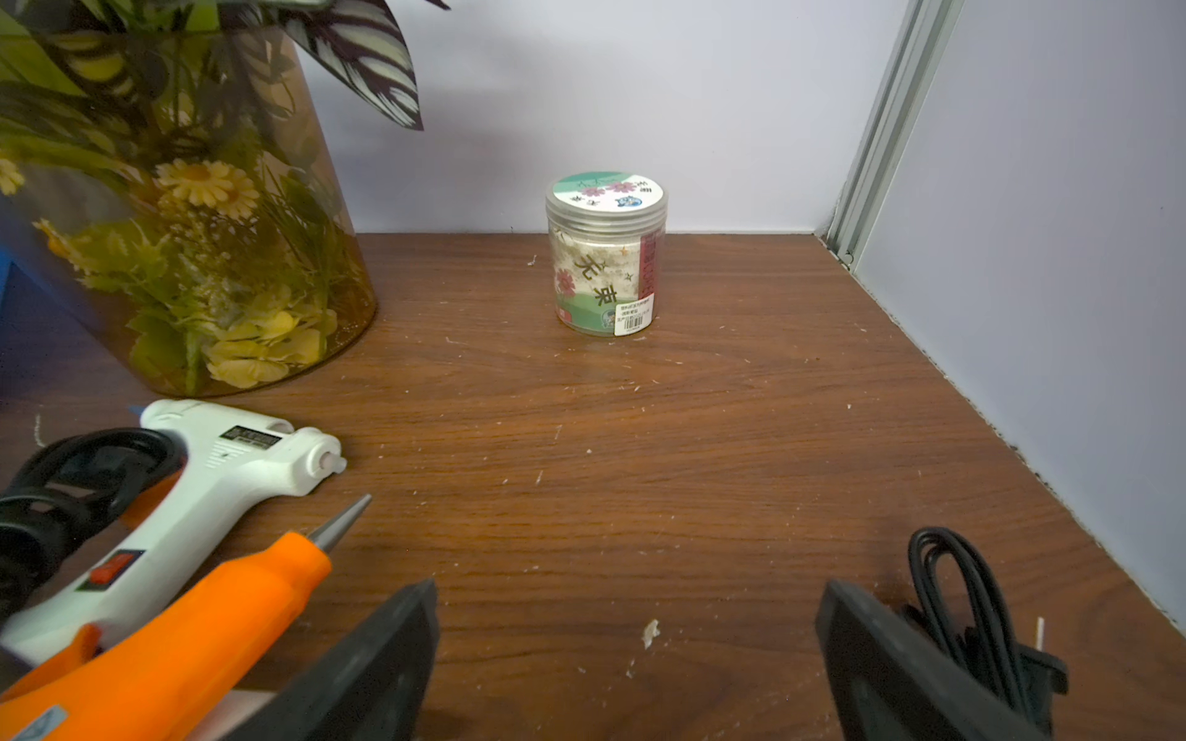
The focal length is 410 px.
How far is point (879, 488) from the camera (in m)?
0.223
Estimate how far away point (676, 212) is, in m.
0.464
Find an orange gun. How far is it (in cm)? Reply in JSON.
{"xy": [192, 635], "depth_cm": 11.9}
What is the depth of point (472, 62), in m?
0.370
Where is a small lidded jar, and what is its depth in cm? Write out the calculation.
Pixel: (605, 257)
Opposite edges: (551, 254), (658, 254)
Apparent span = 658 - 551 = 107 px
Real span ≈ 7.5 cm
Distance = focal length · real span / apparent span = 410 · 7.5 / 107 = 28.7 cm
